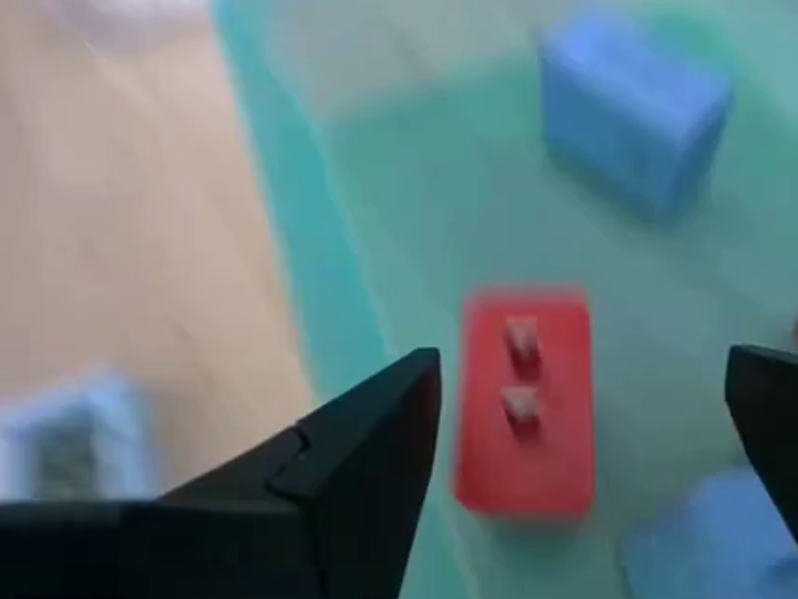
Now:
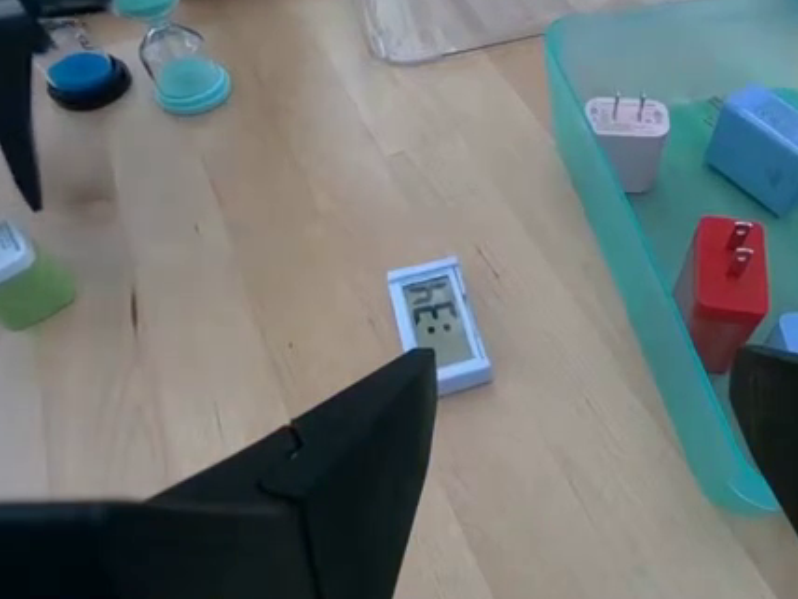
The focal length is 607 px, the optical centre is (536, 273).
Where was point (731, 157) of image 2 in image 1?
[574, 131]
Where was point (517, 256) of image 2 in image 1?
[240, 343]
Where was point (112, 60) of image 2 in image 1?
out of view
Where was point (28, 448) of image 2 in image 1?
out of view
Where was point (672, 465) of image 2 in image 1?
out of view
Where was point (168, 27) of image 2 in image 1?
out of view
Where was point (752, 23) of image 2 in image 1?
out of view
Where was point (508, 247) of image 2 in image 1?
[226, 328]
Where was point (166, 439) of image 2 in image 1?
out of view
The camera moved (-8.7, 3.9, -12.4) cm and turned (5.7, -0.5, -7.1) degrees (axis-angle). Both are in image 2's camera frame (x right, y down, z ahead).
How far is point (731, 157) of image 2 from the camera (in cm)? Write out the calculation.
Same point in image 1: (574, 131)
Lens distortion: small
Corrected for the turn = (574, 131) rotated by (-5.7, 0.5, 7.1) degrees = (592, 199)
Shift in x = 592 - 731 = -139 px
Pixels from centre = 592 - 536 = 56 px
Depth = (focal length * move right - pixels from centre * move ahead) / shift = (607 * (-8.7) - 56 * (-12.4)) / (-139) = (-5280.9 - (-694.4)) / (-139) = -4586.5 / (-139) = 33.0 cm
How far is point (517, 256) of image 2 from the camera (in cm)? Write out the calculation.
Same point in image 1: (240, 343)
Lens distortion: small
Corrected for the turn = (240, 343) rotated by (-5.7, 0.5, 7.1) degrees = (232, 367)
Shift in x = 232 - 517 = -285 px
Pixels from centre = 232 - 536 = -304 px
Depth = (focal length * move right - pixels from centre * move ahead) / shift = (607 * (-8.7) - (-304) * (-12.4)) / (-285) = (-5280.9 - 3769.6) / (-285) = -9050.5 / (-285) = 31.8 cm
